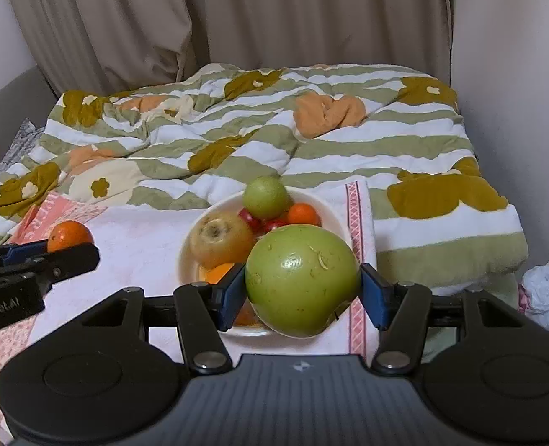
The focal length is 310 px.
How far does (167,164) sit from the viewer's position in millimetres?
856

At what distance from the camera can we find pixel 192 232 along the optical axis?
34.2 centimetres

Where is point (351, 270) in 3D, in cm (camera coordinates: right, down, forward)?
(3.0, 1.9, 11.9)

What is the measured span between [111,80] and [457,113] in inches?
61.68

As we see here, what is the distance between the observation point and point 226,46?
1.27 metres

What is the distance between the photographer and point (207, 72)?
48.92 inches

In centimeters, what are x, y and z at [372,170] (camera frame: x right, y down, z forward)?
(22.2, -11.9, 68.5)

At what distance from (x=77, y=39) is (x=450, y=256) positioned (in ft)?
5.95

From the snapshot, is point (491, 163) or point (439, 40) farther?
point (439, 40)

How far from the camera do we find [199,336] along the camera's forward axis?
0.233 feet

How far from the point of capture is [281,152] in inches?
31.05

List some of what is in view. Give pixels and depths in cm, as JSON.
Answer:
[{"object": "mandarin", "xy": [70, 235], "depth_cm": 16.8}, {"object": "brownish yellow fruit", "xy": [221, 239], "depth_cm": 32.5}, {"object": "small green fruit", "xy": [265, 196], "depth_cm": 35.8}, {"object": "towel", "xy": [137, 248], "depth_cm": 42.3}, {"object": "white plastic bag", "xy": [547, 294], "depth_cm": 46.1}, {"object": "green apple", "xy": [302, 279], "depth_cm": 11.3}]

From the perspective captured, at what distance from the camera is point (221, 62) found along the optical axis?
133.1 centimetres

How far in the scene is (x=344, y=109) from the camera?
2.805ft

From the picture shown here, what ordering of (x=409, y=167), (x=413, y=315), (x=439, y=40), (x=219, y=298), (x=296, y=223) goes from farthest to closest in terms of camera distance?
(x=439, y=40) > (x=409, y=167) > (x=296, y=223) > (x=219, y=298) > (x=413, y=315)

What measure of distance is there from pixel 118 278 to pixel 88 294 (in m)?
0.06

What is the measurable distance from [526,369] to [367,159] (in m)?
0.74

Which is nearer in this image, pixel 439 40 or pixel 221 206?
pixel 221 206
